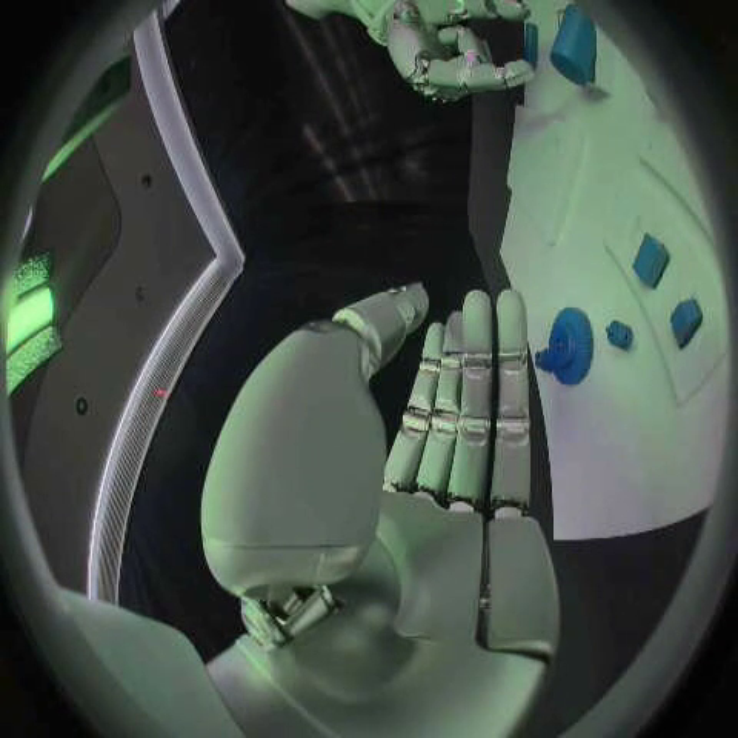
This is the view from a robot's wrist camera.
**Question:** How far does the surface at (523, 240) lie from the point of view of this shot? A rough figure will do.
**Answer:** It's 20 cm away.

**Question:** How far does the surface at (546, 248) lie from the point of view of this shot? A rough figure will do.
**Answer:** It's 16 cm away.

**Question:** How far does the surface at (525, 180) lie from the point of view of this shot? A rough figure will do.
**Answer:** It's 16 cm away.

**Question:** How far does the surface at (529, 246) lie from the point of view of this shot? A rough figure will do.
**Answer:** It's 19 cm away.

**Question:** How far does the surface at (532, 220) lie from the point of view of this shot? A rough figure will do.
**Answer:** It's 17 cm away.

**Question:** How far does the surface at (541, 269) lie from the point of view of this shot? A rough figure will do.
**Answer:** It's 17 cm away.

